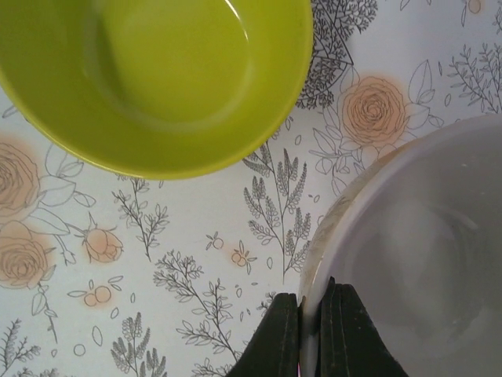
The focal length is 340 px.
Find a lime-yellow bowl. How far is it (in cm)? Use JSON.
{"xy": [154, 82], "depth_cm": 16.1}
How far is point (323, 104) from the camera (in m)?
0.186
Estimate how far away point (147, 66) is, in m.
0.160
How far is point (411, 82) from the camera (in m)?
0.194
